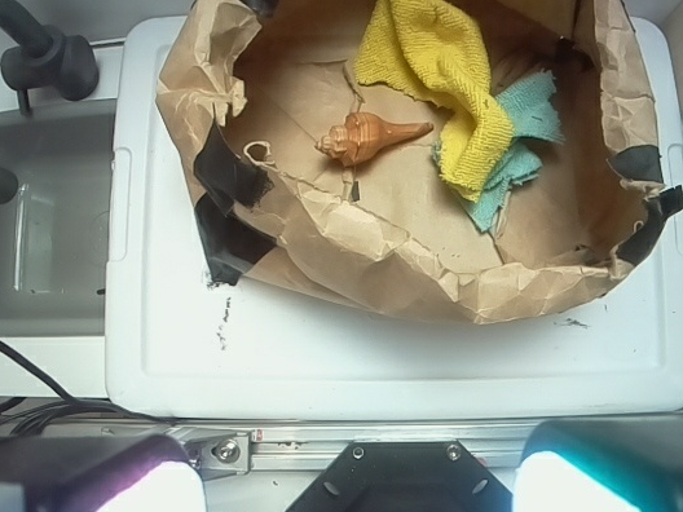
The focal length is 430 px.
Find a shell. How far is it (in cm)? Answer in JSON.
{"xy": [351, 142], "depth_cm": 27.1}
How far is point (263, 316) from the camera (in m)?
0.291
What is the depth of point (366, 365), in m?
0.286
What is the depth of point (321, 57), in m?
0.297
